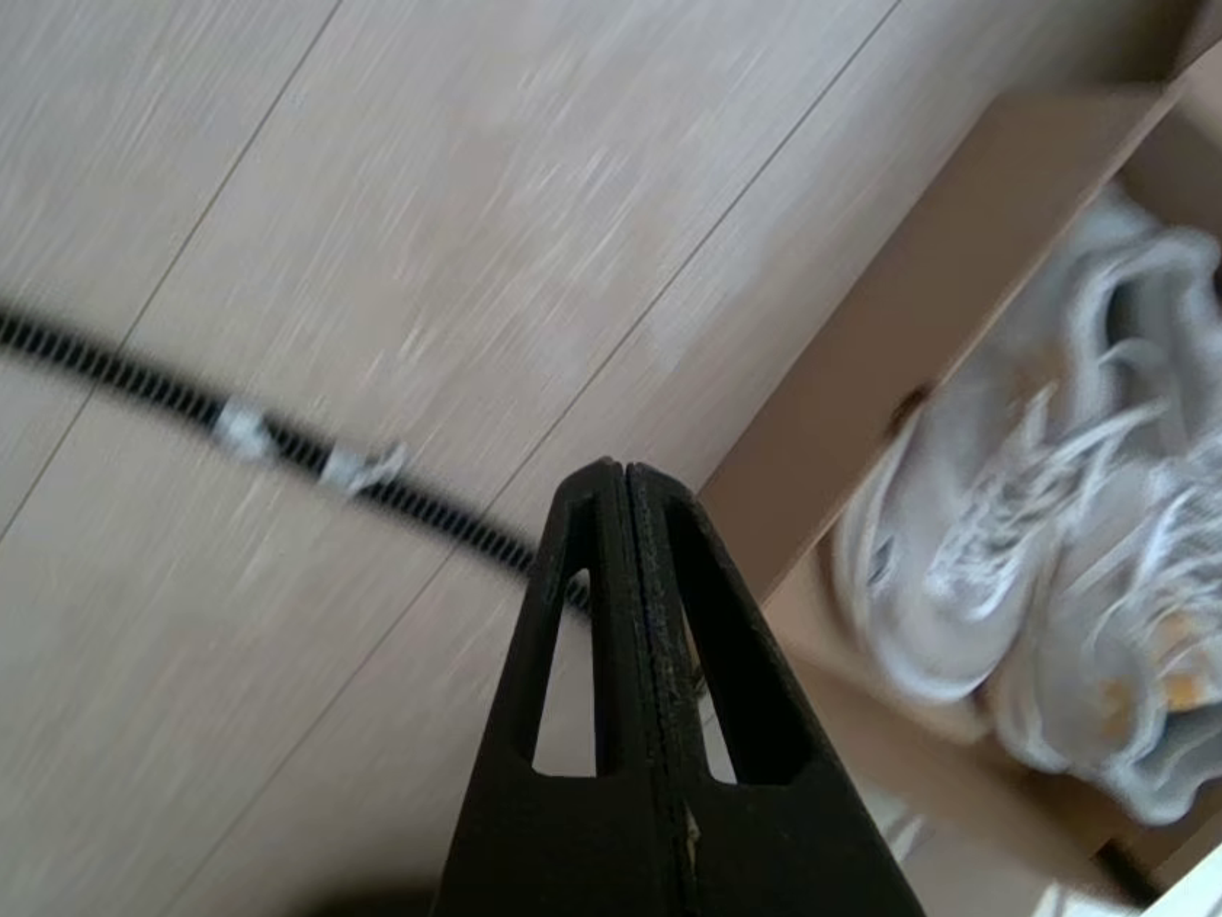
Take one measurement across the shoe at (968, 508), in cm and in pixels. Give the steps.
Real span ≈ 27.2 cm
Endpoints: (871, 666), (1150, 218)
Span in pixels = √((1150 - 871)² + (666 - 218)²) = 528 px
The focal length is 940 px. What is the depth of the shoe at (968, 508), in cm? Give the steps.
Depth = focal length × real span / span in pixels = 940 × 27.2 / 528 = 48.4 cm
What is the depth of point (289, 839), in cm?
61.4
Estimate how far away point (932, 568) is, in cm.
51.8
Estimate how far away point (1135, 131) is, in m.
0.361
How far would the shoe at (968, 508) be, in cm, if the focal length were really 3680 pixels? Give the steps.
Depth = focal length × real span / span in pixels = 3680 × 27.2 / 528 = 189.6 cm
